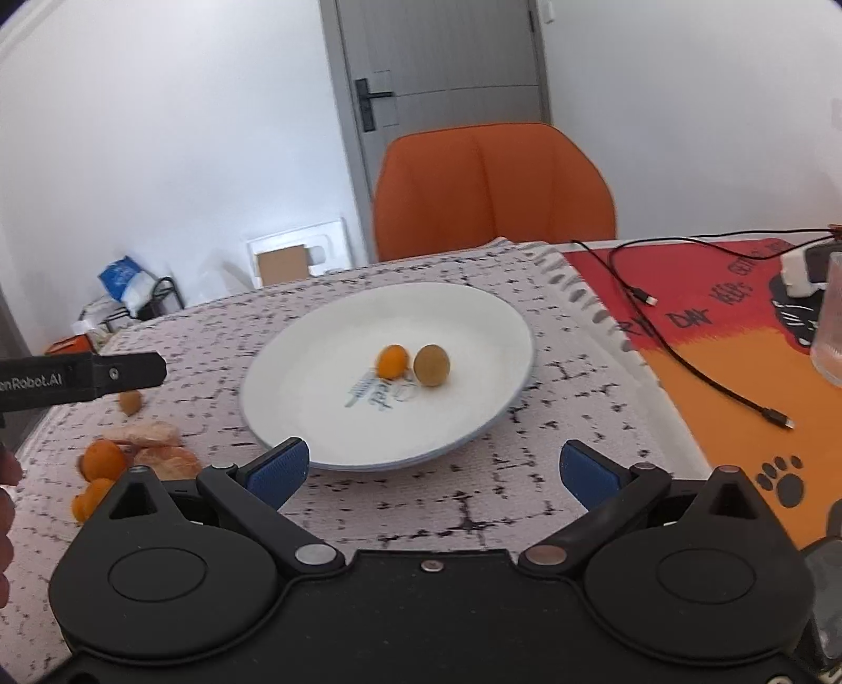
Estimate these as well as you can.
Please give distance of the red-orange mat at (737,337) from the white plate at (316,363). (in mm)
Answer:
Roughly 378 mm.
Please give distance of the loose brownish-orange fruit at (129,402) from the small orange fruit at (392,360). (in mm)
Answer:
Roughly 265 mm.
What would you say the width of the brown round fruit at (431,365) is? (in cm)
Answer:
Roughly 2.6 cm.
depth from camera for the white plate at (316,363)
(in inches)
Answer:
Roughly 12.2 in.
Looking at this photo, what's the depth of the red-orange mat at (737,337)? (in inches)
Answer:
Roughly 11.1 in.
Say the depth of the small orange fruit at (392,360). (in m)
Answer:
Roughly 0.286 m.
